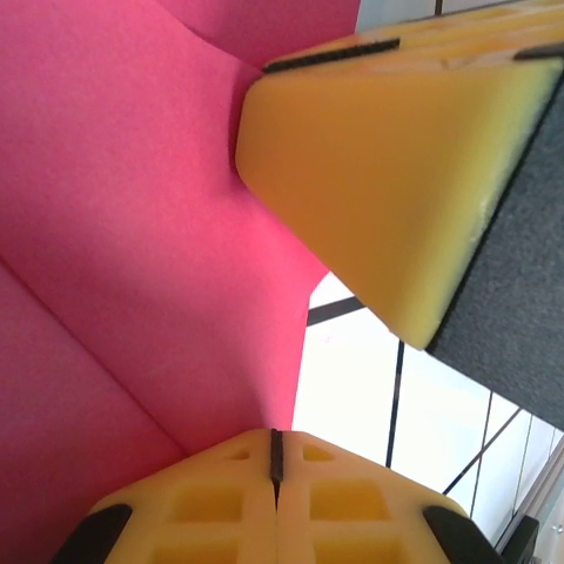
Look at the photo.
In the gripper's own frame, what is the left/right and up/down move toward the paper at (73, 236)?
(a) 2.7 cm to the right; 5.1 cm down
(b) 2.7 cm to the left; 5.1 cm up
(c) 2.7 cm to the left; 5.1 cm down
(d) 2.7 cm to the right; 5.1 cm up
-> b
